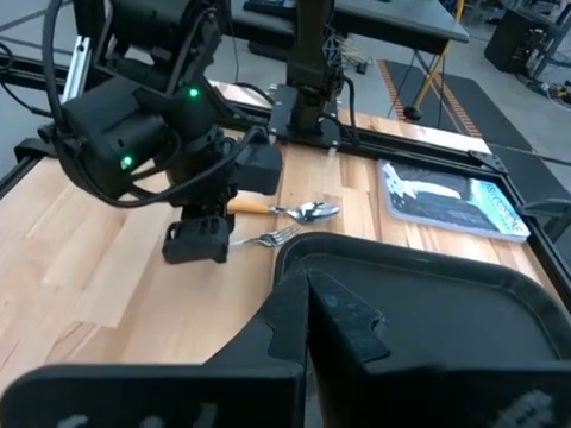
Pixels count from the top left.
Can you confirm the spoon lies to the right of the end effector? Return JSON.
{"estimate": true}

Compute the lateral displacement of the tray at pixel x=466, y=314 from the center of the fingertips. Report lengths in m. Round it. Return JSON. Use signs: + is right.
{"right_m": 0.23}

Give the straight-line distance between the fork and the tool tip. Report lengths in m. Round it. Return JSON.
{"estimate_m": 0.40}

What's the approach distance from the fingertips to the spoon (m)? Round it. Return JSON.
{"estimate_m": 0.43}

